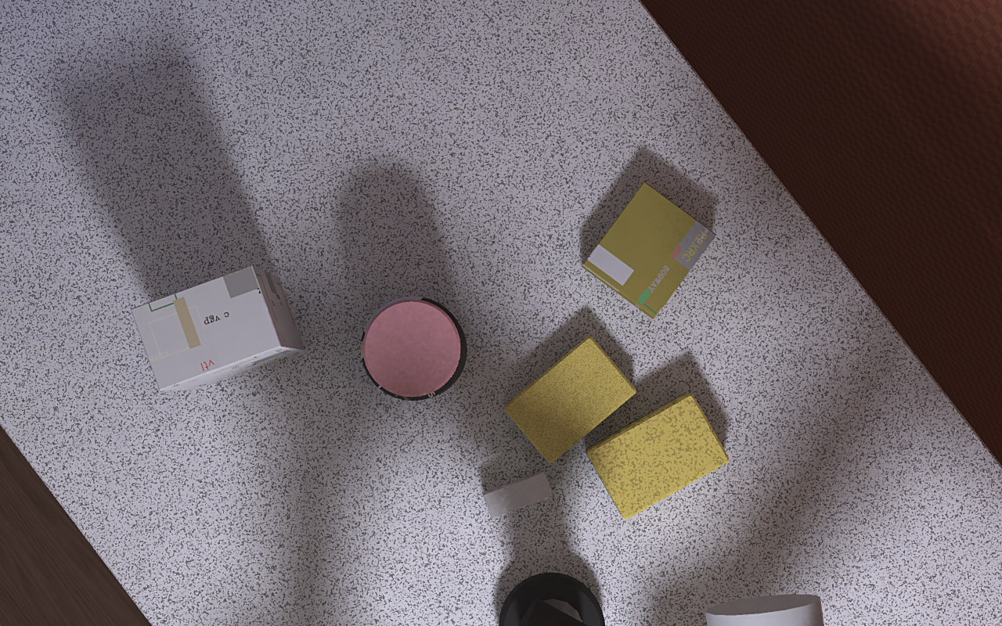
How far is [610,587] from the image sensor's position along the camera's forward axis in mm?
1443

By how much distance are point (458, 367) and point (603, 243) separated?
0.167m

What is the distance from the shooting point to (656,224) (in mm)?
1425

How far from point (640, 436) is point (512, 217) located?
213mm

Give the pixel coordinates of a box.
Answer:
(217, 329)

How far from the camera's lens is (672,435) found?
55.46 inches

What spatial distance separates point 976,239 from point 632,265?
43.2 centimetres

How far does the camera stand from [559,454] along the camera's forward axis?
141.9 cm

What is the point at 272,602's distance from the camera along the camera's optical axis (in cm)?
144.3

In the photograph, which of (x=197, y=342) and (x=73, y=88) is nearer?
(x=197, y=342)

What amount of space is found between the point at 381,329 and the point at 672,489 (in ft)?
0.896

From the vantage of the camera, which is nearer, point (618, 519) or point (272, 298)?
point (272, 298)

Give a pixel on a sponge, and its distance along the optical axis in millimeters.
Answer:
(657, 455), 1408 millimeters

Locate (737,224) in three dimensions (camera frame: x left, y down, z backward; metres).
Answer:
(-0.198, -0.074, -1.455)

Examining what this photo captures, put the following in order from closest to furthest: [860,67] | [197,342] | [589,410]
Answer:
[197,342]
[589,410]
[860,67]

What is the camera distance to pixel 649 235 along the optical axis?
4.673 feet

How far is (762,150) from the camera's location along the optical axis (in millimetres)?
2228

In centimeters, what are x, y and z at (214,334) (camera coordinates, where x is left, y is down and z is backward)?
(21.3, 1.6, -129.2)

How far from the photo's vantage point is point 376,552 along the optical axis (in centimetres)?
144.4
